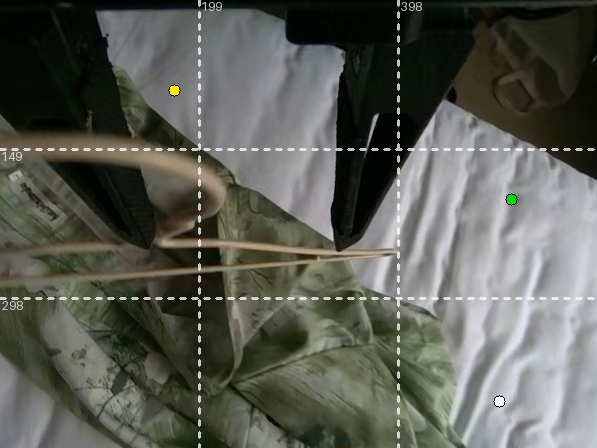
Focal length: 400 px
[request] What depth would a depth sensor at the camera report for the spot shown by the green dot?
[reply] Roughly 51.5 centimetres.
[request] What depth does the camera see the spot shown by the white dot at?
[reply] Looks like 45.0 centimetres.
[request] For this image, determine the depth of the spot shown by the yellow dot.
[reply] It's roughly 40.2 centimetres from the lens.
